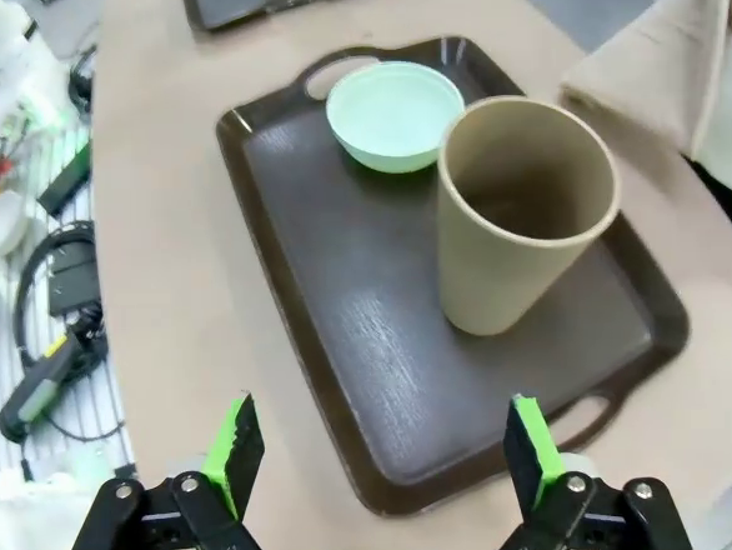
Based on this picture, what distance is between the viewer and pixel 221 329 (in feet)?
1.145

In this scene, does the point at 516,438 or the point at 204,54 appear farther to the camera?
the point at 204,54

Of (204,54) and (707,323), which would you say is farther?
(204,54)

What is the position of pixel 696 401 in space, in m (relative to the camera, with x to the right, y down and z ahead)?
(0.269, 0.102, 0.289)

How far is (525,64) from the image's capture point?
458 millimetres

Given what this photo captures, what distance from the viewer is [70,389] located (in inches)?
19.04

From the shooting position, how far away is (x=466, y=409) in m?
0.304

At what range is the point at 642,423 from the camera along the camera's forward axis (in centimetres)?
28.9

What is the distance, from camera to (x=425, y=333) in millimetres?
331

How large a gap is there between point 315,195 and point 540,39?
35.1cm

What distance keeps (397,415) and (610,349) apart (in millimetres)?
173

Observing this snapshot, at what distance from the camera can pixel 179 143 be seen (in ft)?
1.450

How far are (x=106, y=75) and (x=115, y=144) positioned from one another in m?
0.161

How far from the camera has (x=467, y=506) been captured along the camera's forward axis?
0.276m

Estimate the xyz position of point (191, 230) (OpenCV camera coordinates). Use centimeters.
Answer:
(-15.9, -4.1, 39.2)

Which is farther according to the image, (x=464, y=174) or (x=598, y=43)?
(x=598, y=43)

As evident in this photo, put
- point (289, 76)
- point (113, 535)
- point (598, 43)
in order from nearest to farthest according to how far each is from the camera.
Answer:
1. point (113, 535)
2. point (289, 76)
3. point (598, 43)

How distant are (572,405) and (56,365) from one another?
0.549 m

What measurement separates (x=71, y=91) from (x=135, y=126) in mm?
403

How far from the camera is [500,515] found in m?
0.272

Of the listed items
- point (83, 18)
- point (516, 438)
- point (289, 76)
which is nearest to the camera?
point (516, 438)

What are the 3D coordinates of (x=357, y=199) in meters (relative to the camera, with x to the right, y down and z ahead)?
(-0.007, -0.065, 0.385)

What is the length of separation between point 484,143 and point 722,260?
303mm
